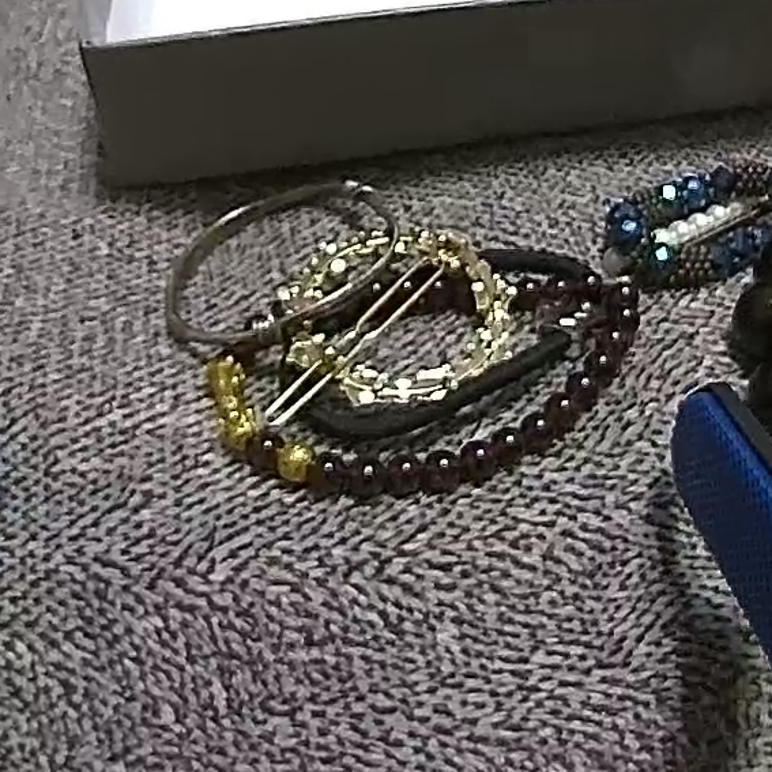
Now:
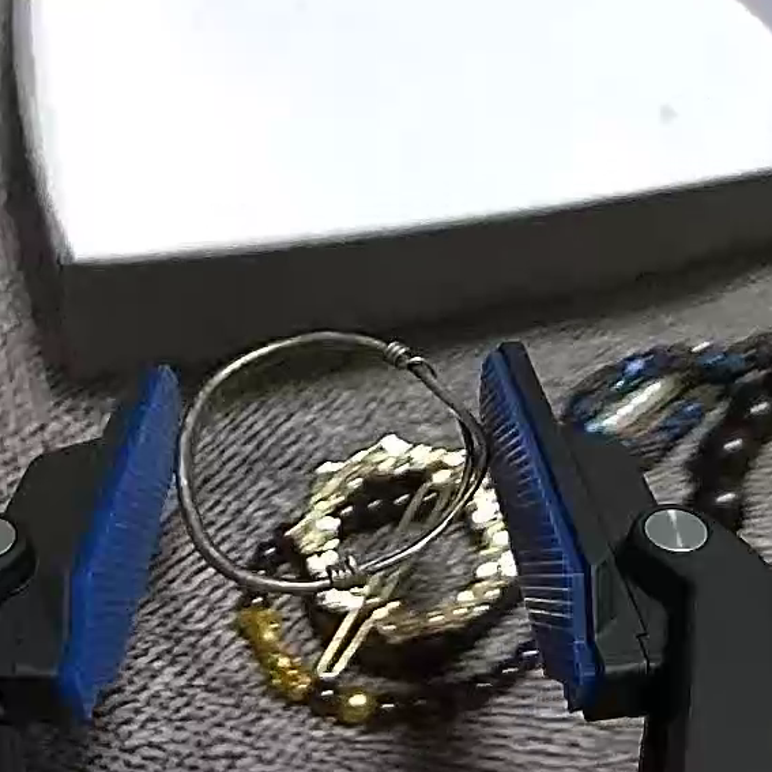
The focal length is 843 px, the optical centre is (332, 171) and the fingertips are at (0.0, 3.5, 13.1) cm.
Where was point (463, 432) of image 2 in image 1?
[484, 231]
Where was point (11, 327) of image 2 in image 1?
[75, 157]
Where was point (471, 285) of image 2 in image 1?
[510, 102]
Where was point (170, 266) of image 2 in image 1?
[189, 45]
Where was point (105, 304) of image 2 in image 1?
[129, 92]
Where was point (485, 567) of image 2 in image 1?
[475, 344]
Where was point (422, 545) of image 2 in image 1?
[406, 315]
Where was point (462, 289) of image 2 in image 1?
[501, 107]
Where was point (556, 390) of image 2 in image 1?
[603, 206]
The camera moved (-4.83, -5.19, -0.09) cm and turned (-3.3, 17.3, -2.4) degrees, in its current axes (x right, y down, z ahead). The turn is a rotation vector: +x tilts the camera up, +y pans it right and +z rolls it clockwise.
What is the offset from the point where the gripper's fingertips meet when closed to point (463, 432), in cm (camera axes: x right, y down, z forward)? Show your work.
Same point in image 1: (484, 231)
Lens distortion: small
With the camera's turn undone = (484, 231) rotated by (3.3, -17.3, 2.4) degrees = (226, 183)
Disparity in y = 183 - 432 = -249 px
Pixels from centre = 183 - 171 = 12 px
Depth = (focal length × move down - pixels from centre × move ahead) / disparity = (843 × (-5.19) - 12 × (-0.09)) / (-249) = (-4375.17 - (-1.08)) / (-249) = -4374.09 / (-249) = 17.6 cm
Right of the camera ≈ 2.8 cm
Down from the camera ≈ 5.7 cm
Offset = (right, down, depth) - fingertips = (2.8, 5.7, 17.6) - (0.0, 3.5, 13.1) = (2.8, 2.2, 4.5) cm
Is that point where the fingertips would close? no
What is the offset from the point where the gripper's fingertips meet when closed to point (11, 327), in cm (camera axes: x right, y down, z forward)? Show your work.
Same point in image 1: (75, 157)
Lens distortion: large, but it has little effect on this depth
With the camera's turn undone = (75, 157) rotated by (3.3, -17.3, 2.4) degrees = (-241, 83)
Disparity in x = -241 - 11 = -252 px
Pixels from centre = -241 - 332 = -573 px
Depth = (focal length × move right - pixels from centre × move ahead) / disparity = (843 × (-4.83) - (-573) × (-0.09)) / (-252) = (-4071.69 - 51.57) / (-252) = -4123.26 / (-252) = 16.4 cm
Right of the camera ≈ -6.6 cm
Down from the camera ≈ 3.2 cm
Offset = (right, down, depth) - fingertips = (-6.6, 3.2, 16.4) - (0.0, 3.5, 13.1) = (-6.6, -0.3, 3.3) cm
Is that point where the fingertips would close? no
